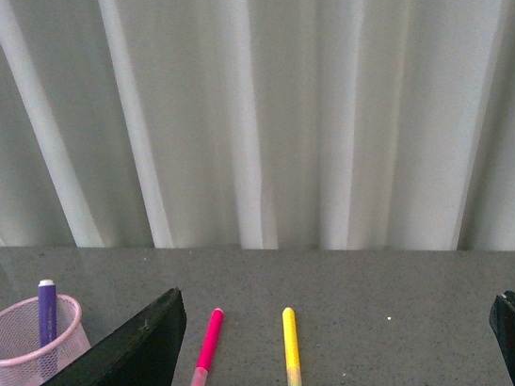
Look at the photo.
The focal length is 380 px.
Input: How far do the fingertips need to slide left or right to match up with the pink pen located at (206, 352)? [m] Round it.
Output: left 0.12
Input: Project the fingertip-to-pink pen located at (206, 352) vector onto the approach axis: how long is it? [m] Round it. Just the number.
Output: 0.23
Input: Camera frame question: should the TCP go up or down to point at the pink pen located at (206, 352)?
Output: down
